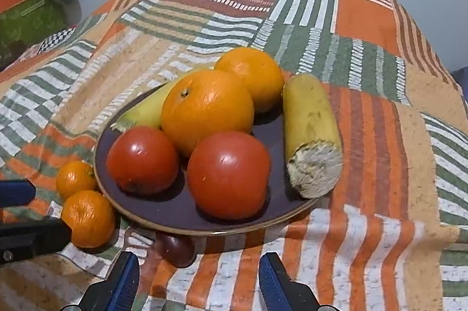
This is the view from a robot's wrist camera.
what depth is the dark purple plate at
Measure in centimetres.
=> 17
The small dark red fruit less wide than 4 centimeters? Yes or no?
=> Yes.
Along the viewing direction, how far away is the small dark red fruit (centimetres)?
=> 16
